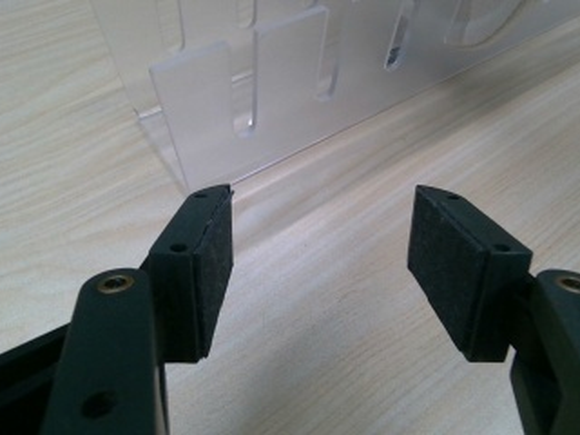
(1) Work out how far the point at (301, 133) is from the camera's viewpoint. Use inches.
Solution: Estimated at 6.8 inches.
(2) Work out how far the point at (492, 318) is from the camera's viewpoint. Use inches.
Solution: Estimated at 3.1 inches.
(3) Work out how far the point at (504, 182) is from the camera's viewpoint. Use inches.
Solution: Estimated at 7.0 inches.
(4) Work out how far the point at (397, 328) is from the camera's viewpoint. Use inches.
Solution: Estimated at 5.5 inches.
